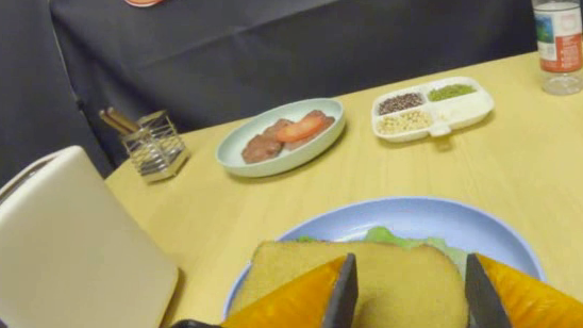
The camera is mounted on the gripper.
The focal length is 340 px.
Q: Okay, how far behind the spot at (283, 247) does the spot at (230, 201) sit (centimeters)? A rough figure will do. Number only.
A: 24
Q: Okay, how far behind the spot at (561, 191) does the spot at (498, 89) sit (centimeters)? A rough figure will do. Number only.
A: 21
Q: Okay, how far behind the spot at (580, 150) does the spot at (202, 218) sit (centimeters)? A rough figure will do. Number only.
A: 19
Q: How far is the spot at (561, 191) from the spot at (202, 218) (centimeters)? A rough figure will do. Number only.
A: 40
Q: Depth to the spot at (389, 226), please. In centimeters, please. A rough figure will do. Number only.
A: 25
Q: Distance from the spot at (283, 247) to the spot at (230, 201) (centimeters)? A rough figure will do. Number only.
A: 25
